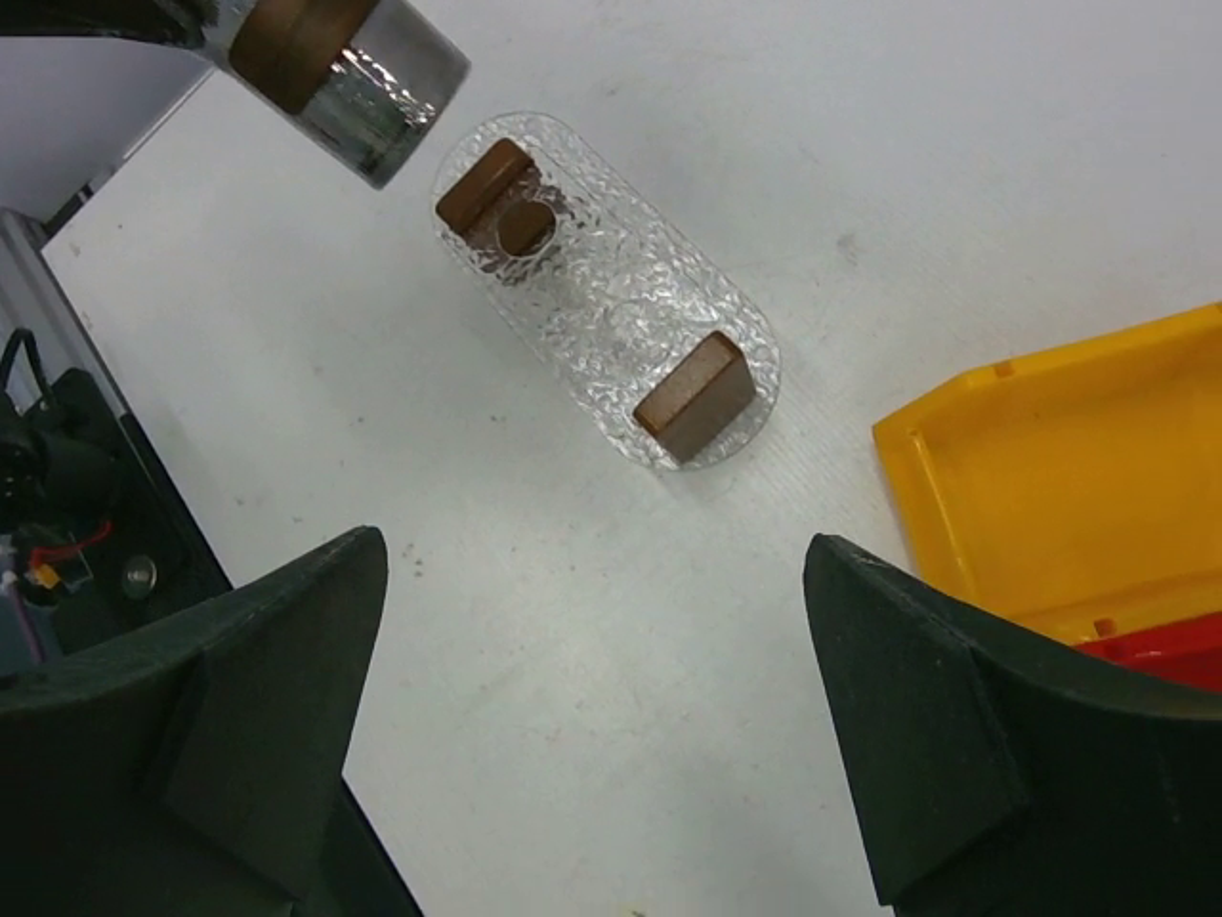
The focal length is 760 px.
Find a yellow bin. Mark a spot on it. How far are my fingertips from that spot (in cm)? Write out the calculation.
Where the fingertips would meet: at (592, 550), depth ≈ 14.9 cm
Yellow bin: at (1054, 476), depth ≈ 37.9 cm
Ahead = object depth − fingertip depth = 37.9 − 14.9 = 23.0 cm
Right of the fingertips ≈ 23.1 cm
Down from the fingertips ≈ -0.8 cm
Total distance = √(ahead² + right² + down²) = √(23.0² + 23.1² + (-0.8)²) = 32.6 cm
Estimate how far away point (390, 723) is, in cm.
45.8
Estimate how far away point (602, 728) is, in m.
0.42
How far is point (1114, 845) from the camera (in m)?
0.06
